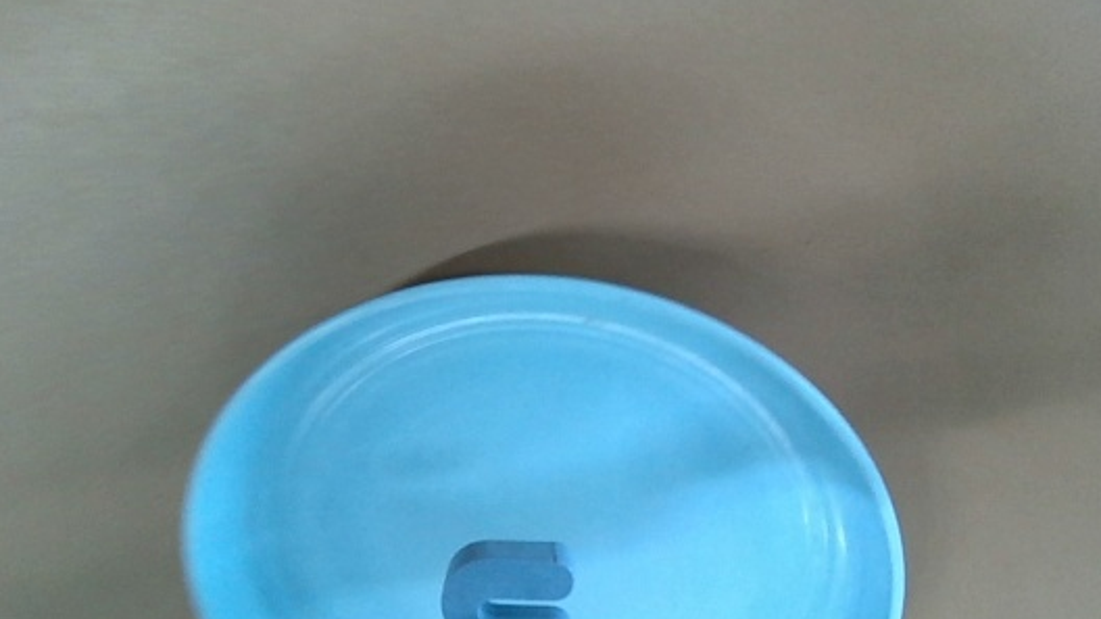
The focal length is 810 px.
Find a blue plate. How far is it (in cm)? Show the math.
Location: (595, 417)
Endpoints: (190, 493), (899, 544)
Span in pixels = √((899 − 190)² + (544 − 493)²) = 711 px
Actual span ≈ 18.6 cm
Depth = focal length × actual span / span in pixels = 810 × 18.6 / 711 = 21.2 cm
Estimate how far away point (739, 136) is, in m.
0.19
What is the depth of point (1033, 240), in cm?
19.1
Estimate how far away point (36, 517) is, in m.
0.26
